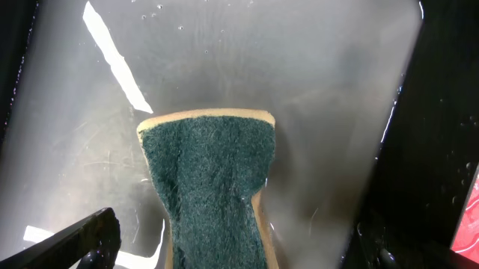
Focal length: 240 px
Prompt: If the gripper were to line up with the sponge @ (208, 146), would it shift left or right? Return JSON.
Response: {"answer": "left"}

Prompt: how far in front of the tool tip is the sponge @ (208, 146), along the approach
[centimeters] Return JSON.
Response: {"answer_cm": 0.6}

